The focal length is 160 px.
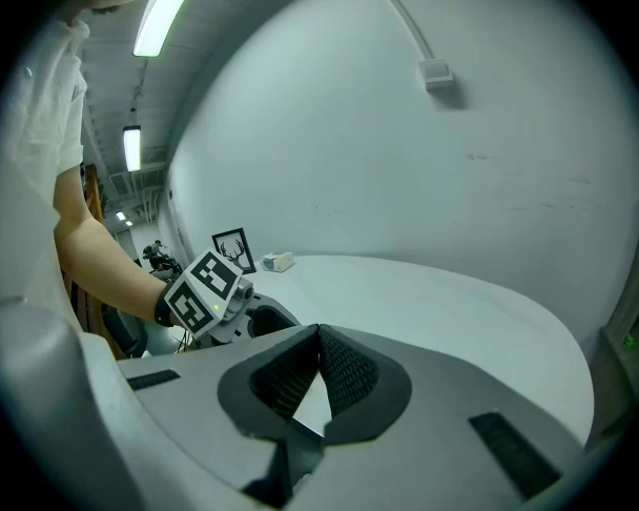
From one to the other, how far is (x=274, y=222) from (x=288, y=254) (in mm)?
277

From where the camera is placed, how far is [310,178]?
0.62 meters

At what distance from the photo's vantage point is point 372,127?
41.9 centimetres

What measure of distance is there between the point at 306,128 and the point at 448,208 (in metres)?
0.60

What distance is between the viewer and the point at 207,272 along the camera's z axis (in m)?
0.16

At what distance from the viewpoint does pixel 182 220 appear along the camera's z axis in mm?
2019

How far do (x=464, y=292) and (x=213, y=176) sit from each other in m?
1.58

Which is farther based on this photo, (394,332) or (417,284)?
(417,284)

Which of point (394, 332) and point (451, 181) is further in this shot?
point (451, 181)

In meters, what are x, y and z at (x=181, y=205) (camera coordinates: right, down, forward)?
(-2.024, -0.714, 1.832)

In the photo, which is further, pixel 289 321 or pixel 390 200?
pixel 390 200

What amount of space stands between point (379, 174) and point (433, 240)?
0.922 feet

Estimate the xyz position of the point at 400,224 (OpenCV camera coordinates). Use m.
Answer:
(0.275, -0.104, 0.496)

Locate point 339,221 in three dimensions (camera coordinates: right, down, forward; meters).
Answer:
(0.082, -0.136, 0.621)

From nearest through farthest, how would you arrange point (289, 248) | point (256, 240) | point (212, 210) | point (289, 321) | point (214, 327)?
point (214, 327)
point (289, 321)
point (289, 248)
point (256, 240)
point (212, 210)

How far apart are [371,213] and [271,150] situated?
1.866 ft

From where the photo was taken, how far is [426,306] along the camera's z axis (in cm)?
29.8

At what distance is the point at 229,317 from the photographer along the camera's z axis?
0.17 metres

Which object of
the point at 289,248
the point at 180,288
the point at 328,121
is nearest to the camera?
the point at 180,288

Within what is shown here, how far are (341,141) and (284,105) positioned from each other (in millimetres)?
354

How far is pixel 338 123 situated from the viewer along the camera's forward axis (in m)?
0.47

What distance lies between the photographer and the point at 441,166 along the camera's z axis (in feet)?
1.18

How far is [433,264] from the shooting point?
1.552 feet
